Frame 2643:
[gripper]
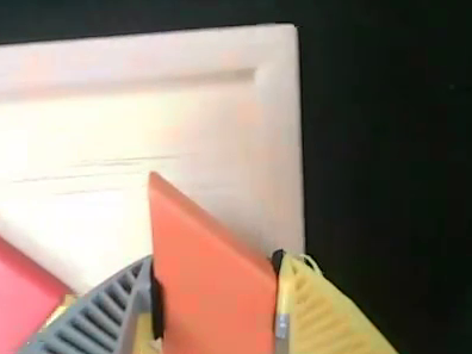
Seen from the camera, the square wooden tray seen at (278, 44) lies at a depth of 0.13 meters.
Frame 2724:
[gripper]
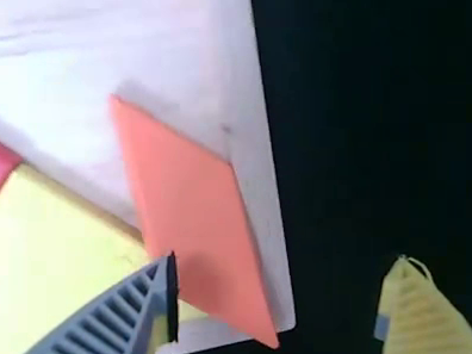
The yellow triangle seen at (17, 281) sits 0.14 meters from the camera.
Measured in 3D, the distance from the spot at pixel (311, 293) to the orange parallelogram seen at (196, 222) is 0.04 meters.
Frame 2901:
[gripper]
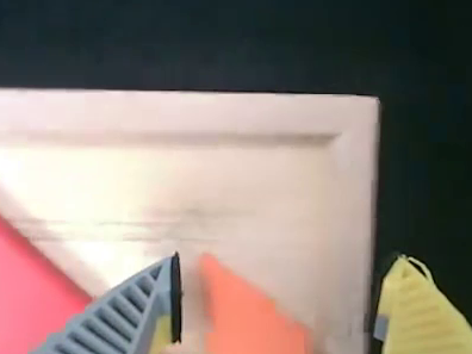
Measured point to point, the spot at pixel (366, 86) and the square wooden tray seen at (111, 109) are 0.06 meters apart.
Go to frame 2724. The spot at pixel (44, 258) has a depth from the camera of 0.14 meters.
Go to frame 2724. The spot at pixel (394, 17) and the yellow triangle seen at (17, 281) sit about 0.12 meters from each other.
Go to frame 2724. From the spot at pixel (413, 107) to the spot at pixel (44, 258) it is 0.11 meters.
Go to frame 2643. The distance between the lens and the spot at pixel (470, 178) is 0.15 meters.
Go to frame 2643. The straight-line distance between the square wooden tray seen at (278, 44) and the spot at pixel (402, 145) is 0.04 meters.
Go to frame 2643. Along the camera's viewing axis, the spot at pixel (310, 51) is 0.14 meters out.
